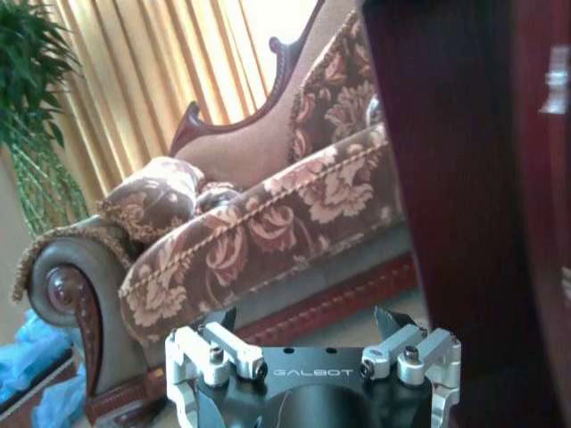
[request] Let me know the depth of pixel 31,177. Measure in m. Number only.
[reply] 1.73
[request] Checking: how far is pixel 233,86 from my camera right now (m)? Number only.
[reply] 2.43
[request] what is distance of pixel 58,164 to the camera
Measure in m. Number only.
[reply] 1.85
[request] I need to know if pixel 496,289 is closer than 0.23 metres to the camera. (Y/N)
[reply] N
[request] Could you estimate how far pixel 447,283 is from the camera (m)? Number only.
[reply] 0.57
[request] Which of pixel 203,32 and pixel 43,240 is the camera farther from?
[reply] pixel 203,32
